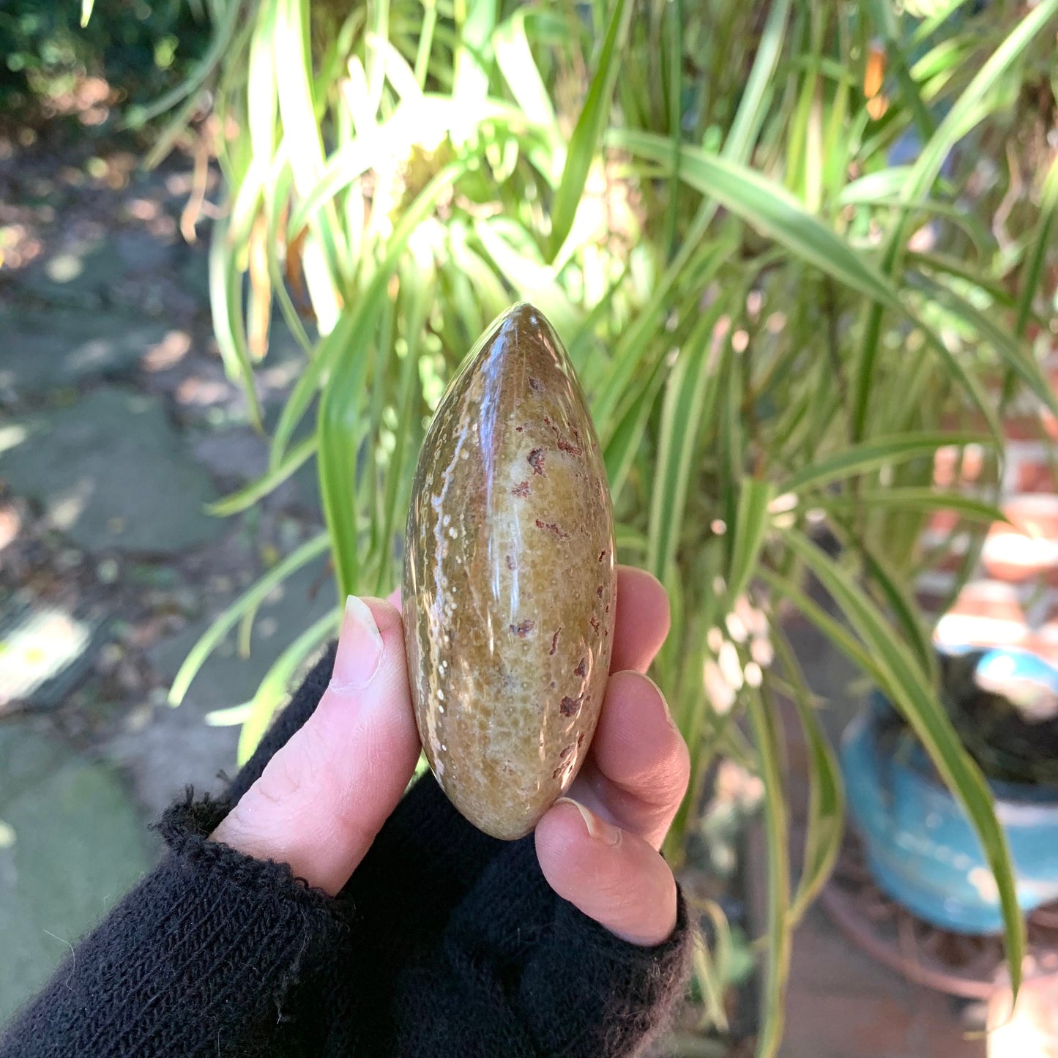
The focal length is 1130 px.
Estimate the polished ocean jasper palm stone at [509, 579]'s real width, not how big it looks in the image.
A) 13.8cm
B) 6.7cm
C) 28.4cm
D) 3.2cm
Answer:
D
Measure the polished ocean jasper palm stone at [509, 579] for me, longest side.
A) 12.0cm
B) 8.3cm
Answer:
B
